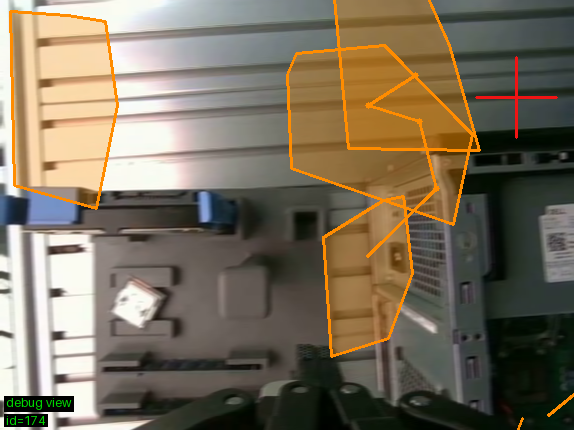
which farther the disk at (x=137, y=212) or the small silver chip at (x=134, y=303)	the small silver chip
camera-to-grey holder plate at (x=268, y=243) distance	0.369 metres
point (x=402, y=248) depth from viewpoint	0.322 metres
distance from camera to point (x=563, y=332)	0.358 metres
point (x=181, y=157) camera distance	0.376 metres
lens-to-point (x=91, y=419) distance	0.367 metres
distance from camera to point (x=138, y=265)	0.364 metres
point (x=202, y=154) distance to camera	0.376 metres
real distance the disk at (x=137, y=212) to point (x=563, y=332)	0.378 metres
